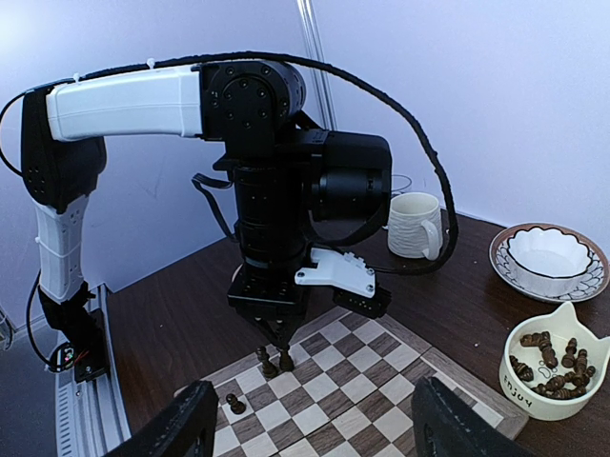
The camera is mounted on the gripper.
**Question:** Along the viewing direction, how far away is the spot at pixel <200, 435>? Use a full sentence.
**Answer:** The camera is separated from the spot at pixel <200, 435> by 2.9 inches.

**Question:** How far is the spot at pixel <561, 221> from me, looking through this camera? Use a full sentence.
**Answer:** Looking through the camera, the spot at pixel <561, 221> is about 18.5 inches away.

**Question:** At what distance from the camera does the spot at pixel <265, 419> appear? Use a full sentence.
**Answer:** The distance between the lens and the spot at pixel <265, 419> is 11.7 inches.

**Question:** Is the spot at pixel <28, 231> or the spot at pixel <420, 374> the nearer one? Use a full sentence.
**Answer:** The spot at pixel <28, 231> and the spot at pixel <420, 374> differ in depth, and the closer of them is the spot at pixel <420, 374>.

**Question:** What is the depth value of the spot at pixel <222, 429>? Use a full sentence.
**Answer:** The distance between the camera and the spot at pixel <222, 429> comes out to 11.5 inches.

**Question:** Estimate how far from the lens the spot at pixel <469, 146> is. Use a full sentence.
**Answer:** From the lens, the spot at pixel <469, 146> is about 23.0 inches away.

